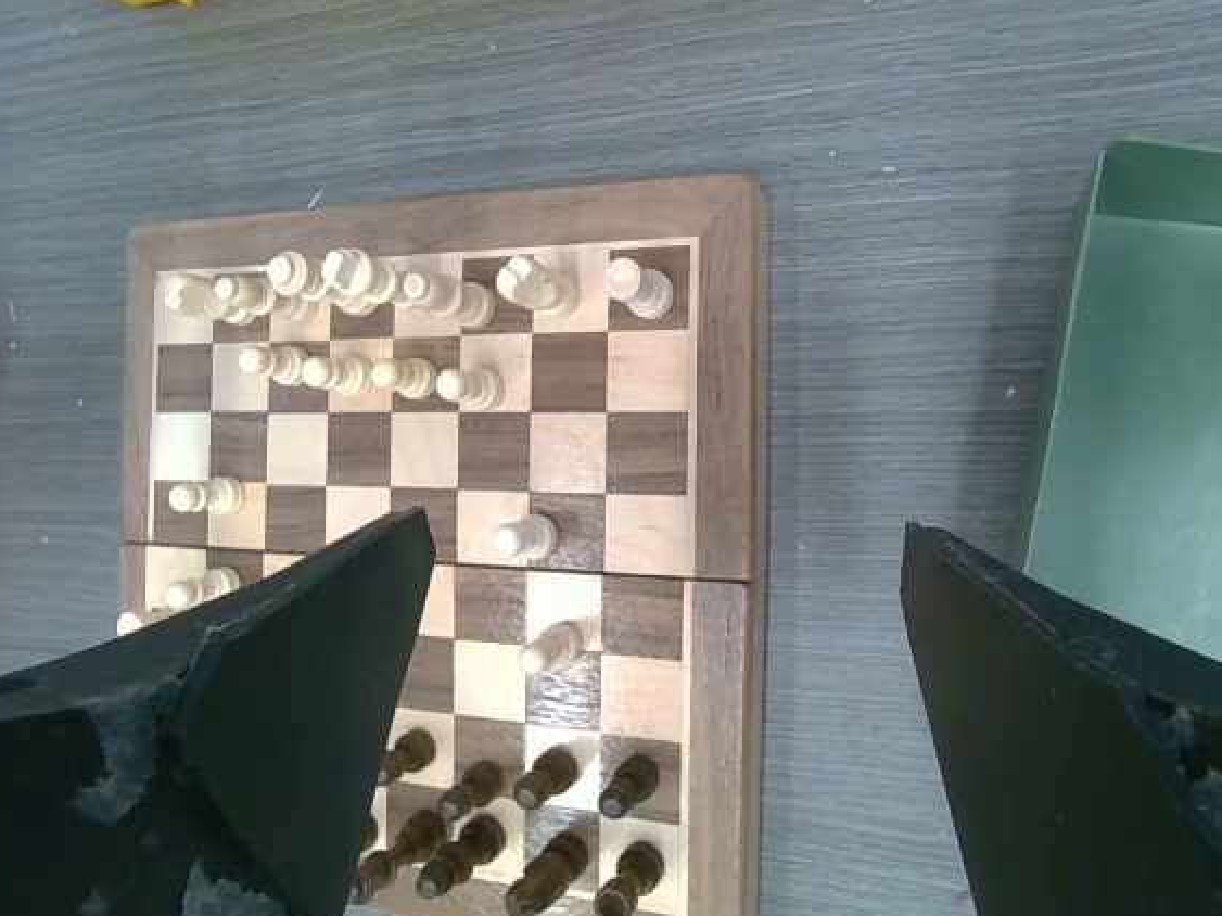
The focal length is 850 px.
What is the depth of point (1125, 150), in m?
0.238
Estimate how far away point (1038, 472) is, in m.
0.245
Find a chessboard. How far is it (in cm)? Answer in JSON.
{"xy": [621, 435], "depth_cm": 30.7}
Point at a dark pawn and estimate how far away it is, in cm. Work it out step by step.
Position in the image: (478, 845)
Edge pixels: (418, 894), (500, 825)
Apparent size = √((500 - 418)² + (894 - 825)²) = 107 px
True size ≈ 4.0 cm
Distance = focal length × true size / apparent size = 850 × 4.0 / 107 = 31.8 cm
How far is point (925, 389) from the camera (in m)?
0.301
